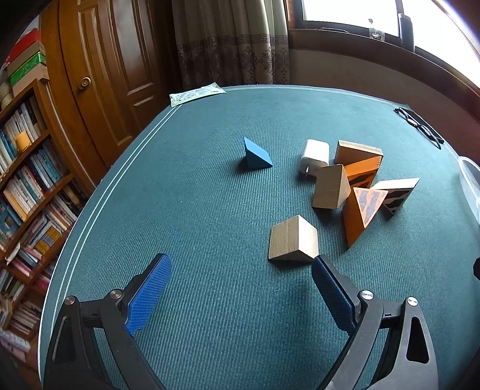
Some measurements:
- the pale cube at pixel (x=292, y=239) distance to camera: 0.123 metres
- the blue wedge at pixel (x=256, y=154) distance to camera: 0.188 metres
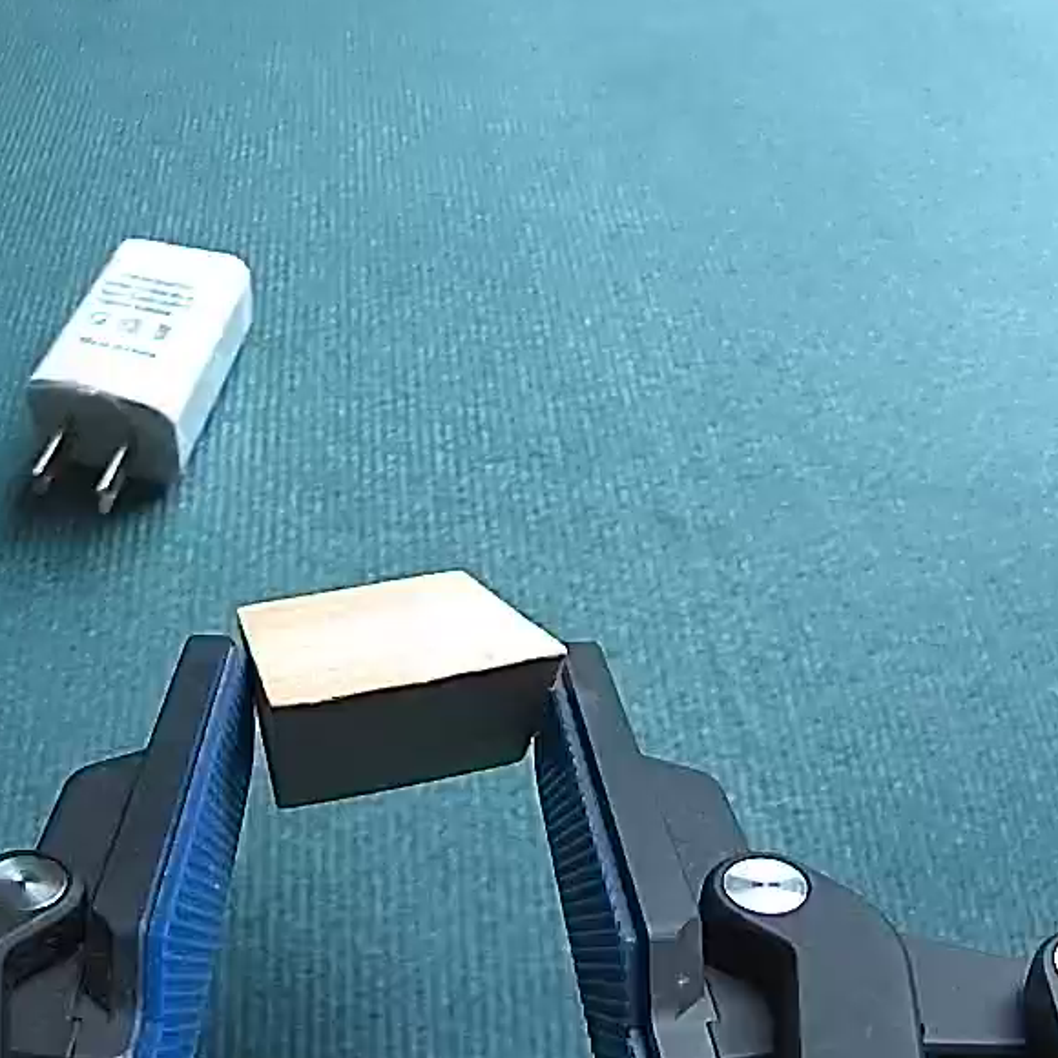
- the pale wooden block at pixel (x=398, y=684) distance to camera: 0.115 metres
